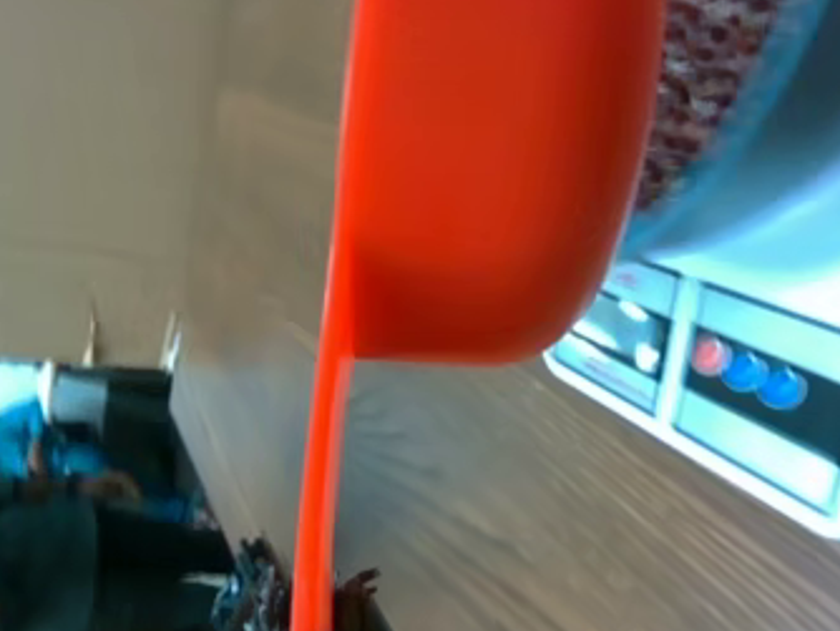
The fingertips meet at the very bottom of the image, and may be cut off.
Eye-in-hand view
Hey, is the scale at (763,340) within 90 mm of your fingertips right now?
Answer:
no
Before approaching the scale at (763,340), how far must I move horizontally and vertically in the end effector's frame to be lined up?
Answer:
right: 136 mm, down: 38 mm
